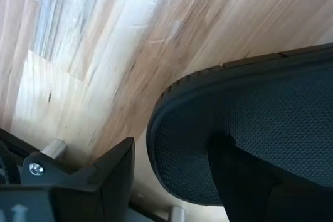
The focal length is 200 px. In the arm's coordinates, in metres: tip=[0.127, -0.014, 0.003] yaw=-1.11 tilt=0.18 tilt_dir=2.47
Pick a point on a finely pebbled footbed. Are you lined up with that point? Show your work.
Finely pebbled footbed: pixel (278, 122)
Where the gripper would land: (173, 144)
Gap right in the picture ≈ 0.051 m
Gap up in the picture ≈ 0.016 m
Picture right, in the arm's axes = (cos(yaw), sin(yaw)) = (cos(-1.11), sin(-1.11)) = (0.445, -0.896)
Picture up, in the arm's axes = (-sin(yaw), cos(yaw)) = (0.896, 0.445)
Move = gap right * picture right + gap up * picture up = 0.051 * (0.445, -0.896) + 0.016 * (0.896, 0.445) = (0.037, -0.039) m
Target = tip + move = (0.127, -0.014) + (0.037, -0.039) = (0.164, -0.053) m
Distance to move = sqrt(0.037^2 + (-0.039)^2) = 0.054 m
Lined up (within 0.02 m)? 0.054 >= 0.02, so no
